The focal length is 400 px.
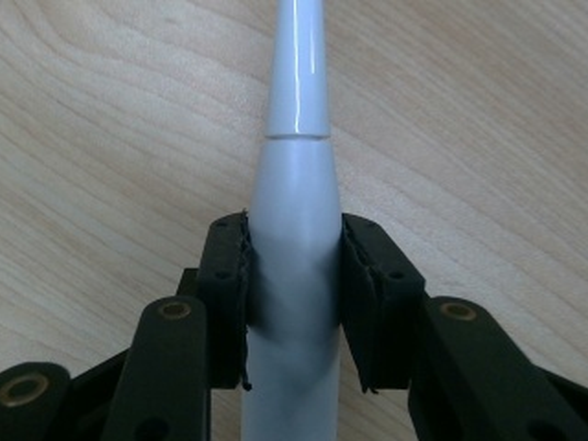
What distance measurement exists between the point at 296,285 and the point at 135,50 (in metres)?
0.088

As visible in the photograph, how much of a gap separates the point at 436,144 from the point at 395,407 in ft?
0.271

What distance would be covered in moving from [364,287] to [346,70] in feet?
0.239

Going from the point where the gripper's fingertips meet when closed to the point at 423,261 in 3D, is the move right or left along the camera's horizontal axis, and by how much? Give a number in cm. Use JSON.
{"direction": "right", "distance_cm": 4.2}

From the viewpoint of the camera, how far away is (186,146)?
0.395 ft

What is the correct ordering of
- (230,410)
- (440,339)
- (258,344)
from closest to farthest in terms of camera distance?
(440,339)
(258,344)
(230,410)

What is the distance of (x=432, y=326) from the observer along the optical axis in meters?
0.068

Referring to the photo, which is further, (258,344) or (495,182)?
(495,182)

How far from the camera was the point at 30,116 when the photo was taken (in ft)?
0.381

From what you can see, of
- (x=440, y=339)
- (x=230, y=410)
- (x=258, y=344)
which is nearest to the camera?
(x=440, y=339)

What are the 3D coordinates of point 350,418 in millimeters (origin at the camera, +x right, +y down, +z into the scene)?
(17, 62, 127)

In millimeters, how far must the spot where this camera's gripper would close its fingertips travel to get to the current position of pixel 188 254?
33

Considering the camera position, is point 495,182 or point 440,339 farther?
point 495,182

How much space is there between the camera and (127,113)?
4.67 inches

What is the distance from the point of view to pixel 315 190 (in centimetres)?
8.7

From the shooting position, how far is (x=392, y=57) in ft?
0.407

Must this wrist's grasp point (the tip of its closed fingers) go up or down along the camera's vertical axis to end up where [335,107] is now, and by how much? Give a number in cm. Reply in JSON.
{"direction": "up", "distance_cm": 4.1}

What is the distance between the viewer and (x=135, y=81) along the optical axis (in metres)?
0.118

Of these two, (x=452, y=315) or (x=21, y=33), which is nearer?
(x=452, y=315)

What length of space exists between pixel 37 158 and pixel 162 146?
3.9cm

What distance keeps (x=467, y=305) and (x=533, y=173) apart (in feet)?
0.245

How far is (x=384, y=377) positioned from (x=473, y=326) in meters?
0.021

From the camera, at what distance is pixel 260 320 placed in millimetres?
90

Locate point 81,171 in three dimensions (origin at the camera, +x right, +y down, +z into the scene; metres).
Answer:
(-0.066, -0.015, 0.118)

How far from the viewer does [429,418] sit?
0.069 metres

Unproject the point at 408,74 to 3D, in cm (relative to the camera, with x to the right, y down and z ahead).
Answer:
(3.4, -4.4, 12.5)

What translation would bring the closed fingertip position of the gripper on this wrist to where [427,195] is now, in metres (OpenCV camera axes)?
(0.042, -0.014, 0.014)
